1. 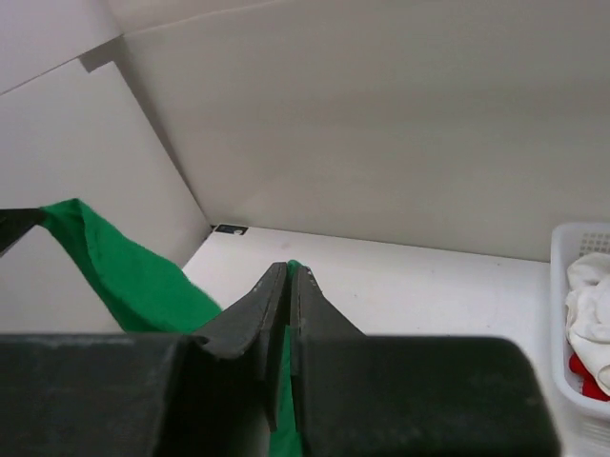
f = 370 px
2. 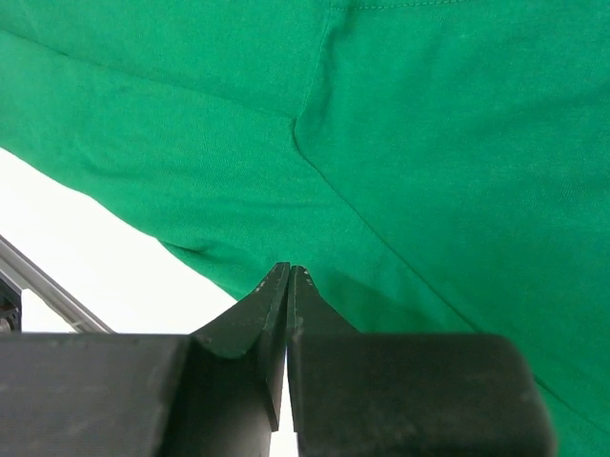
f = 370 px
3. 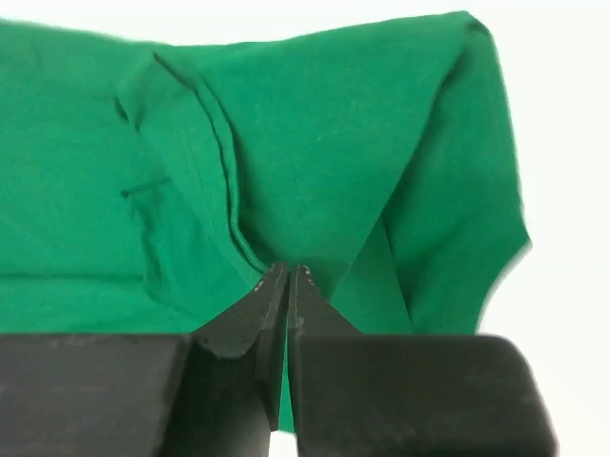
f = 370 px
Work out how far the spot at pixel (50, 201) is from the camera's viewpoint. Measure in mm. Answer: 287
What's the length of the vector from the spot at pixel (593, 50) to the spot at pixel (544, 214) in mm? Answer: 81
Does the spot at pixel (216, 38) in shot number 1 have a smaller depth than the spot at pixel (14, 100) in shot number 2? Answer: No
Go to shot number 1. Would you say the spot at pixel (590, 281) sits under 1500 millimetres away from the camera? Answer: Yes
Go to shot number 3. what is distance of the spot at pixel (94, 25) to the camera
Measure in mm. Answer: 237
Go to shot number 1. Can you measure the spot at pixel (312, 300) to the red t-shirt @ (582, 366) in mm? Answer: 630
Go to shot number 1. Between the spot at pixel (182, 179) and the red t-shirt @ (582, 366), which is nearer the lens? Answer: red t-shirt @ (582, 366)
